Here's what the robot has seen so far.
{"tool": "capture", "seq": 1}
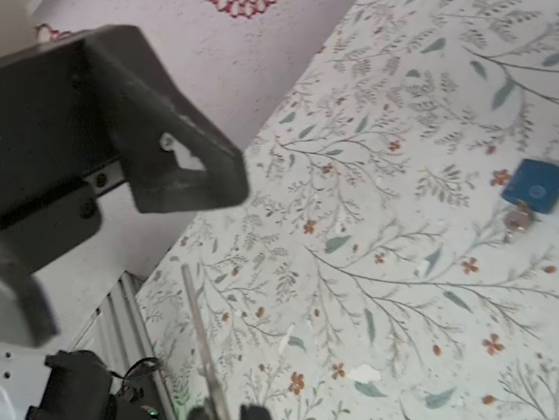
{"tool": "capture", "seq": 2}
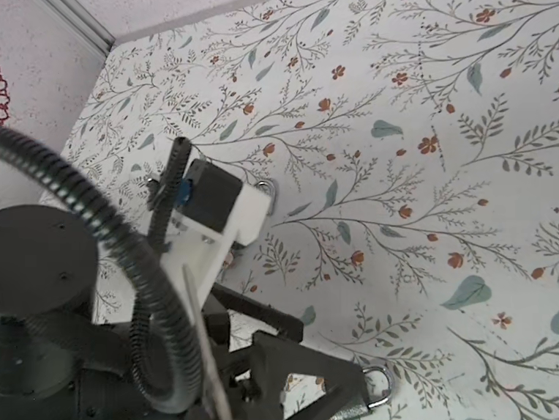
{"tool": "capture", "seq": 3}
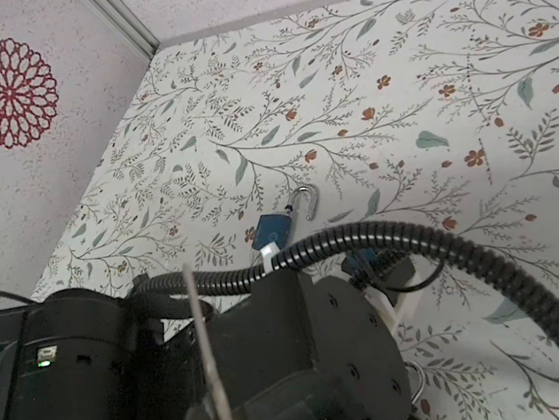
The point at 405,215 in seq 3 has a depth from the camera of 453 mm.
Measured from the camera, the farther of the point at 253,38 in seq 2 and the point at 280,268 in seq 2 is the point at 253,38 in seq 2.
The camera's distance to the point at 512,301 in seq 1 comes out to 388 mm.
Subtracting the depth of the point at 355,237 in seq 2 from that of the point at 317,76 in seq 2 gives 106 mm.
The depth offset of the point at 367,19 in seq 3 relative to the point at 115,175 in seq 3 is -168 mm.
